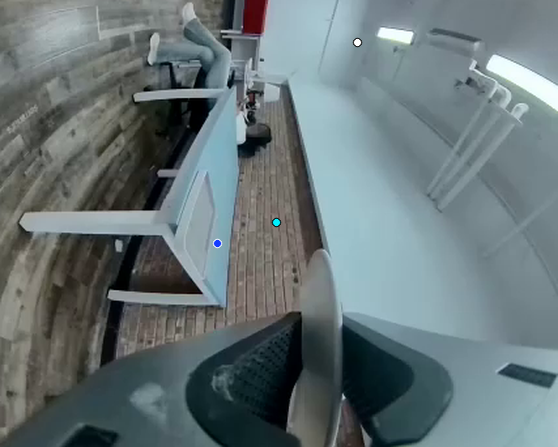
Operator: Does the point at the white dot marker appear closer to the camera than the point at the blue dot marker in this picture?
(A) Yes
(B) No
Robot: (B)
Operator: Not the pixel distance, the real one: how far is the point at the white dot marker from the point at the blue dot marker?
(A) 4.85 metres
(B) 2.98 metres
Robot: (A)
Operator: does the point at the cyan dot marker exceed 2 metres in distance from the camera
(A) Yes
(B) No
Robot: (B)
